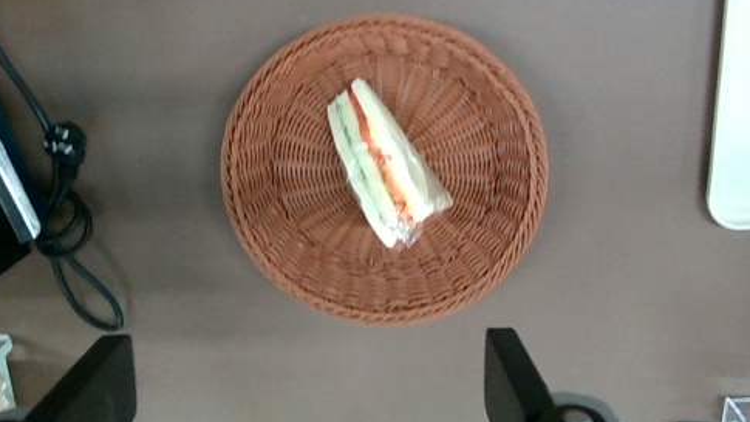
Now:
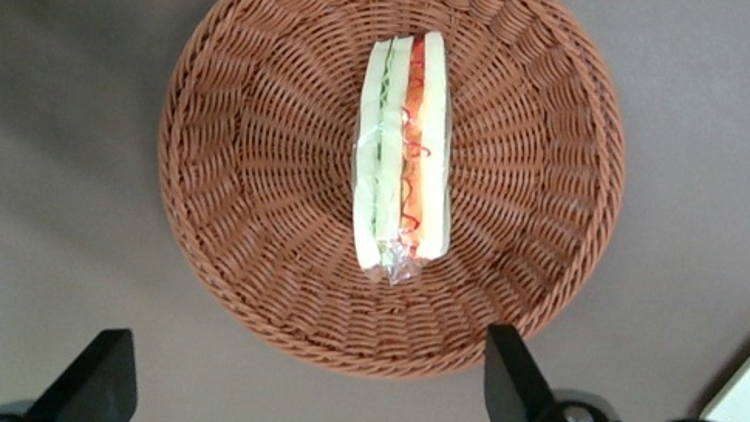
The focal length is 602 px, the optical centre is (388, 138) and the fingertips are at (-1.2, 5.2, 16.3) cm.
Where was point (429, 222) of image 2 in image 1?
[410, 198]
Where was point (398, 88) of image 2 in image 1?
[354, 128]
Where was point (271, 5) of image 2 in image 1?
[253, 126]
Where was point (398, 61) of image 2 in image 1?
[345, 110]
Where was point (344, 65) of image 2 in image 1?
[319, 130]
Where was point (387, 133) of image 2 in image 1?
[361, 160]
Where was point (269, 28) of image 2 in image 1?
[262, 138]
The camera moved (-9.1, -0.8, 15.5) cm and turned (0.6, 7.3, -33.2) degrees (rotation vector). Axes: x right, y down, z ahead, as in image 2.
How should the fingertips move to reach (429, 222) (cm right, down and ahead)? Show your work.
Match in image 1: (410, 198)
Lens distortion: small
Corrected for the turn = (410, 198) rotated by (-0.6, -7.3, 33.2) degrees = (299, 185)
Parallax in x = 299 - 429 = -130 px
Pixels from centre = 299 - 388 = -89 px
Depth = (focal length * move right - pixels from centre * move ahead) / parallax = (602 * (-9.1) - (-89) * 15.5) / (-130) = (-5478.2 - (-1379.5)) / (-130) = -4098.7 / (-130) = 31.5 cm
Right of the camera = (x - centre x) * depth / focal length = (429 - 388) * 31.5 / 602 = 2.1 cm
Down from the camera = (y - centre y) * depth / focal length = (222 - 138) * 31.5 / 602 = 4.4 cm
Offset = (right, down, depth) - fingertips = (2.1, 4.4, 31.5) - (-1.2, 5.2, 16.3) = (3.3, -0.8, 15.2) cm
Between the fingers? no
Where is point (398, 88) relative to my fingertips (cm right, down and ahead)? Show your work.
Match in image 1: (354, 128)
Lens distortion: small
Corrected for the turn = (354, 128) rotated by (-0.6, -7.3, 33.2) degrees = (290, 95)
Parallax in x = 290 - 398 = -108 px
Pixels from centre = 290 - 388 = -98 px
Depth = (focal length * move right - pixels from centre * move ahead) / parallax = (602 * (-9.1) - (-98) * 15.5) / (-108) = (-5478.2 - (-1519)) / (-108) = -3959.2 / (-108) = 36.7 cm
Right of the camera = (x - centre x) * depth / focal length = (398 - 388) * 36.7 / 602 = 0.6 cm
Down from the camera = (y - centre y) * depth / focal length = (88 - 138) * 36.7 / 602 = -3.0 cm
Offset = (right, down, depth) - fingertips = (0.6, -3.0, 36.7) - (-1.2, 5.2, 16.3) = (1.8, -8.2, 20.4) cm
Between the fingers? no
